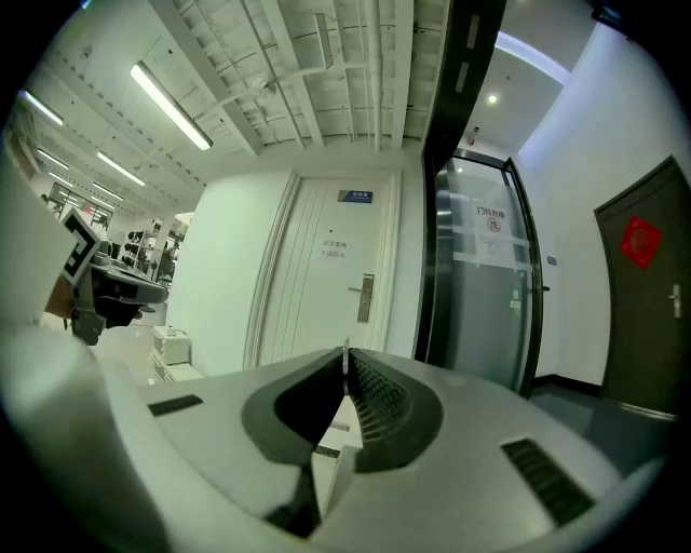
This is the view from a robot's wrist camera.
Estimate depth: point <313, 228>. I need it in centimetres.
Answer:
Estimated at 134.3 centimetres.
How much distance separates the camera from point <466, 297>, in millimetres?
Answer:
About 891 millimetres.
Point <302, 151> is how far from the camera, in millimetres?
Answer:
1635 millimetres from the camera.
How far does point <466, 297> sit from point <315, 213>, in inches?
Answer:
Approximately 52.5 inches.
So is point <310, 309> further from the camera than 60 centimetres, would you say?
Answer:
Yes
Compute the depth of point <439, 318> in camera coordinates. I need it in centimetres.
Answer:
85.4 centimetres or so.
